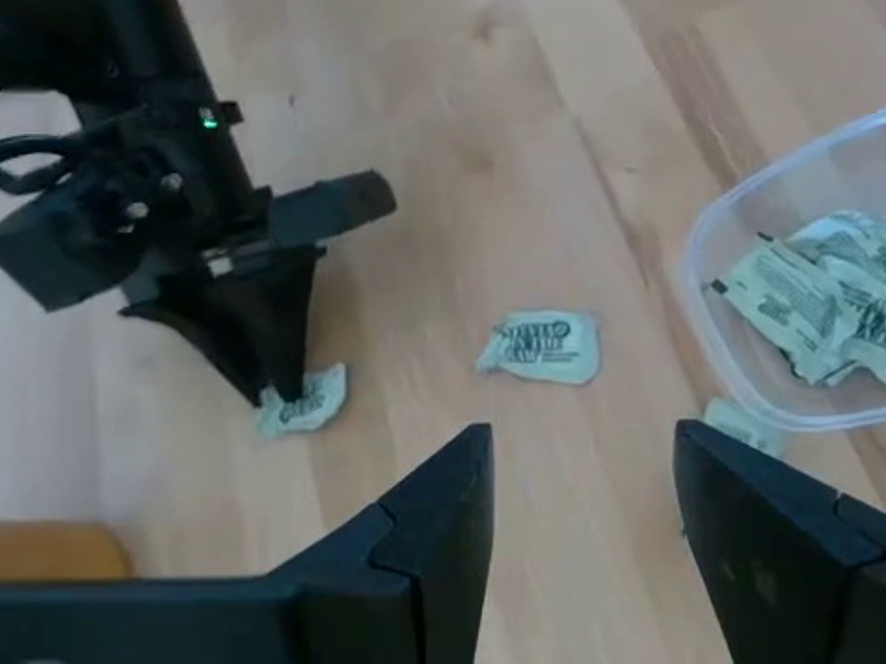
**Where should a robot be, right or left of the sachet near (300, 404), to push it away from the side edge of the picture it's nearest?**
left

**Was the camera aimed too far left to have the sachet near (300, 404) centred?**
no

